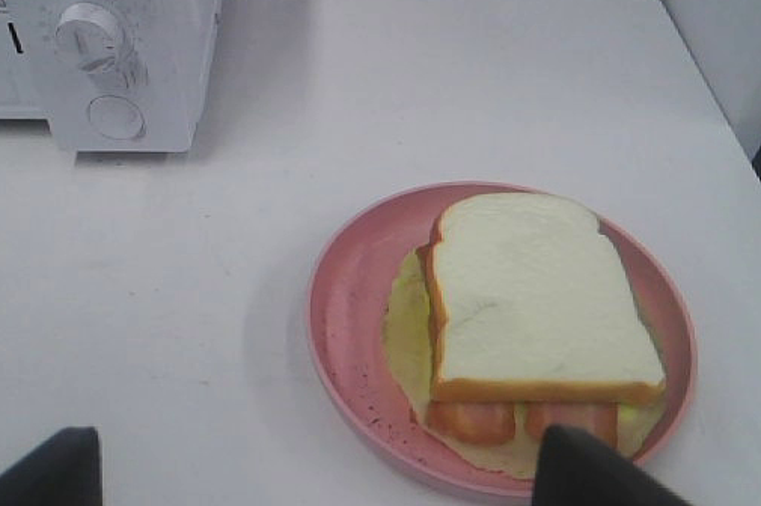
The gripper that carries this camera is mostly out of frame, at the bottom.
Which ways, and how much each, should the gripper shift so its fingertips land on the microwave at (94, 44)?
0.122 m left, 0.047 m up, 0.359 m forward
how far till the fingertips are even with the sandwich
0.240 m
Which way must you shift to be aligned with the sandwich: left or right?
right
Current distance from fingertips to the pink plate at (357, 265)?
0.345 m
